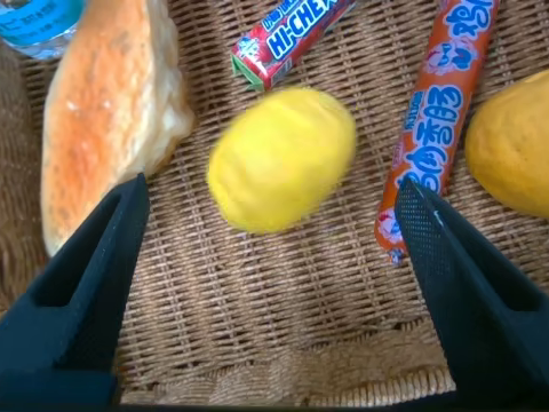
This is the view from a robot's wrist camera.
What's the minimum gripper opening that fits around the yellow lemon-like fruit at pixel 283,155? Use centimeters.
7.9 cm
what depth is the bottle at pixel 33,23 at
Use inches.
7.8 in
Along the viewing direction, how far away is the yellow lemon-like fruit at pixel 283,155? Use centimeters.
17.1 cm
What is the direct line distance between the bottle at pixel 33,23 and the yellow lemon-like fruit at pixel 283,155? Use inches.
6.1 in
